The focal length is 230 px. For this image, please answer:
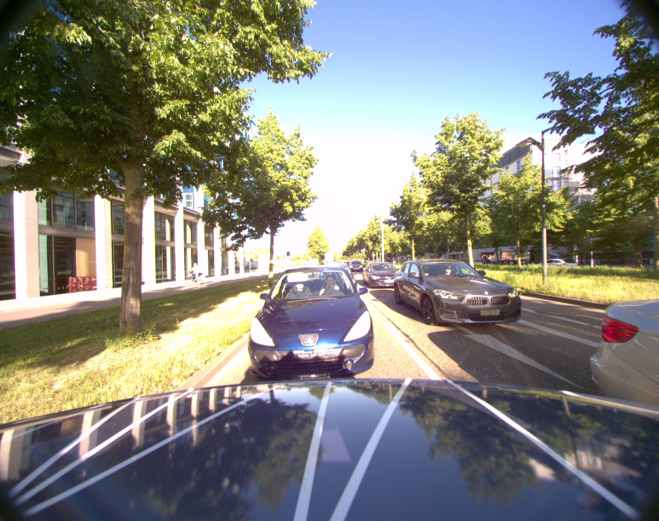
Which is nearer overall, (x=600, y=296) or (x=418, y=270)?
(x=418, y=270)

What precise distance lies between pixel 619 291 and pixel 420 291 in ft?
25.4

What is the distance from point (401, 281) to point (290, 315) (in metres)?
4.97

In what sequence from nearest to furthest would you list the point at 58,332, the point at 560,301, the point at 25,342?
1. the point at 25,342
2. the point at 58,332
3. the point at 560,301

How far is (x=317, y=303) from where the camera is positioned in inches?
182

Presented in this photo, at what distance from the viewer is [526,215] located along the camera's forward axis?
23.1 meters

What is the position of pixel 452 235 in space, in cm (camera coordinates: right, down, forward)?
(1870, -424, 3564)

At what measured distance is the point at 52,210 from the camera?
44.9 ft

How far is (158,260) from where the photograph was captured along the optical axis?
22225 mm

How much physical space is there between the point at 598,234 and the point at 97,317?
129 ft

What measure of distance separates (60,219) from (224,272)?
70.6 feet

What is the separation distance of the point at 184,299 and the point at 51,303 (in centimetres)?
560

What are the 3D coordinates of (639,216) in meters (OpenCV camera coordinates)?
(29.49, -4.40, 22.09)

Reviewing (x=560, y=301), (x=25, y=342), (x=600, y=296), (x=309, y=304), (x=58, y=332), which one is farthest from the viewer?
(x=560, y=301)

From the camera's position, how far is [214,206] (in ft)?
41.6

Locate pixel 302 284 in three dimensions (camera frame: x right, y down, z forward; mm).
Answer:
(-535, 397, 4425)

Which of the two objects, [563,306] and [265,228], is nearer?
[563,306]

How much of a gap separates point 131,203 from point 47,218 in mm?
17808

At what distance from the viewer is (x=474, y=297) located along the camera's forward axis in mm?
4521

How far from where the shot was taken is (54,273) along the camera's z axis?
13.7 metres

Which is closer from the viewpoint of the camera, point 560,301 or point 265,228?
point 560,301

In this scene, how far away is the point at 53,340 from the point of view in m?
5.30

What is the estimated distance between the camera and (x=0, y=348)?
16.5ft
